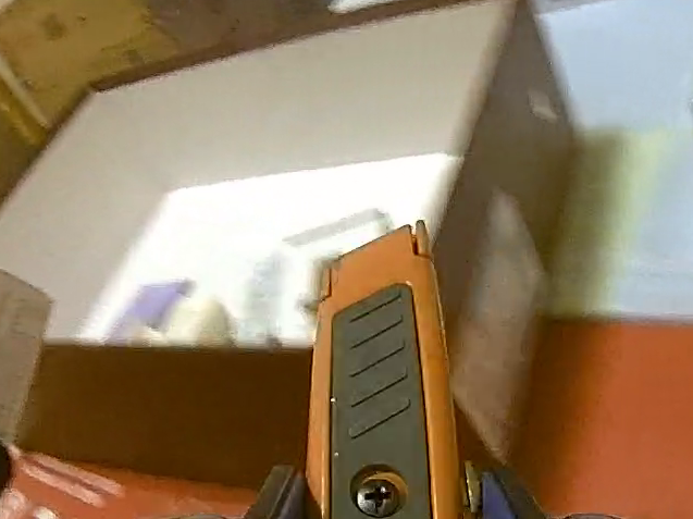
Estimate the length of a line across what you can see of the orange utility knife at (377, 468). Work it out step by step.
Actual size: about 2.7 cm
Opposite edges: (307, 468), (460, 468)
Size in pixels = 460 - 307 = 153 px
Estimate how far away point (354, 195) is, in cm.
53.4
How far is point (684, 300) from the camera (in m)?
0.370
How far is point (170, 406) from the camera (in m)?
0.346
